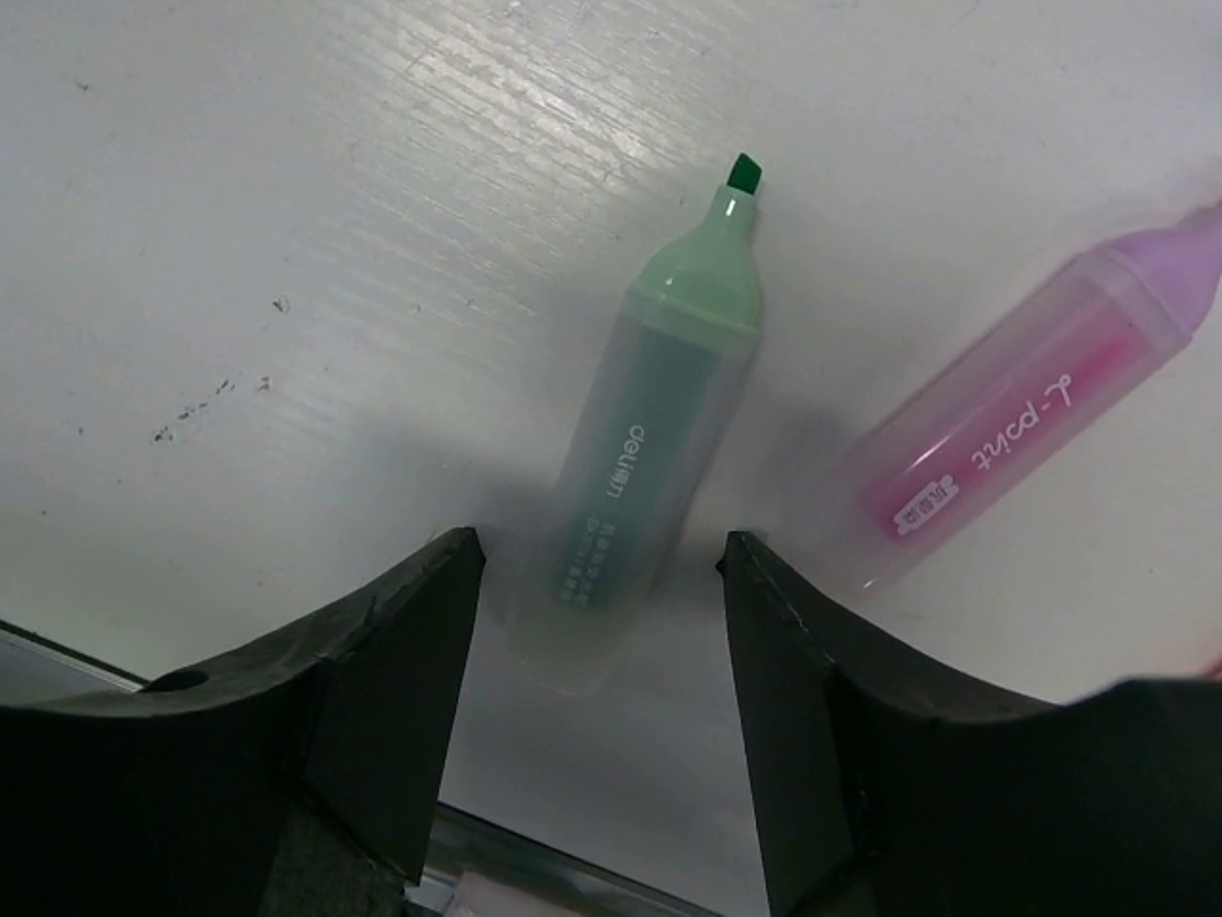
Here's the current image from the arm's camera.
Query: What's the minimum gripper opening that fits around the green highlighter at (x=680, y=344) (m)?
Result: 0.025 m
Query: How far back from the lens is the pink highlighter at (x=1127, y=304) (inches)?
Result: 5.0 in
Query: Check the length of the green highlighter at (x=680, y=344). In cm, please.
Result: 10.9 cm
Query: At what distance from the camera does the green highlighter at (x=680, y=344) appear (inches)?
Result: 5.3 in
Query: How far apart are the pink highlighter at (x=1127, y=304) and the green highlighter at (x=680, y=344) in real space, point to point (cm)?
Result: 7.7 cm
